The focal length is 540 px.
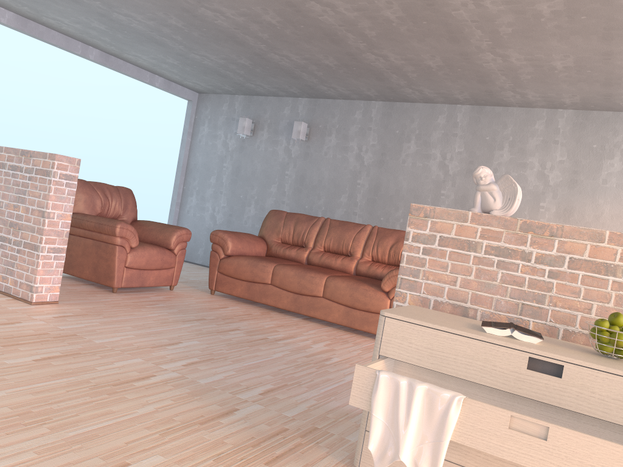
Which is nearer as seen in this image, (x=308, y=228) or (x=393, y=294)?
(x=393, y=294)

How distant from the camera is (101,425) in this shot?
6.70ft

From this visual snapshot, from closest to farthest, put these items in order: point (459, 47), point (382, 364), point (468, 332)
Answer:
point (468, 332), point (382, 364), point (459, 47)

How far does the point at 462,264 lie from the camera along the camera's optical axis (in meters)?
2.33

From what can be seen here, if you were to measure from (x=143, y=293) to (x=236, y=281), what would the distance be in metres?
0.88

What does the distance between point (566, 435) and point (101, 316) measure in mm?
3115

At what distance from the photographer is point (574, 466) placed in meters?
1.49

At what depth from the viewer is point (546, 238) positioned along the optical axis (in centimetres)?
218

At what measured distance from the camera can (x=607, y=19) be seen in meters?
3.40

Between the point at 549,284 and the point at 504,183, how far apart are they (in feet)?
1.53

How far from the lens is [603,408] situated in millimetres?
1646

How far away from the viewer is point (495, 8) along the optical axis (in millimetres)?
3522

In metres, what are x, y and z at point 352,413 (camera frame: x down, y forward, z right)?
(0.89, 2.66, 0.20)

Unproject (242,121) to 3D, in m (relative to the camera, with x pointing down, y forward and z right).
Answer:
(-1.52, 7.30, -0.93)

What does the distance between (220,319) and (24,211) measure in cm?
163

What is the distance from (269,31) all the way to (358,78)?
132 cm

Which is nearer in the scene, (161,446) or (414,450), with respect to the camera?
(414,450)

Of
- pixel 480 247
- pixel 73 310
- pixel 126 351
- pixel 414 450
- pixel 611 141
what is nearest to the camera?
pixel 414 450

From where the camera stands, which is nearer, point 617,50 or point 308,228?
point 617,50

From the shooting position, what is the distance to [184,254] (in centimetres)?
530

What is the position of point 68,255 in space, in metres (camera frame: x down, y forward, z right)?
(0.20, 4.86, -2.19)

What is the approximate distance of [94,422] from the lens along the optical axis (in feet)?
6.75

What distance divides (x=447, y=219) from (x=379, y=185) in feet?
13.6
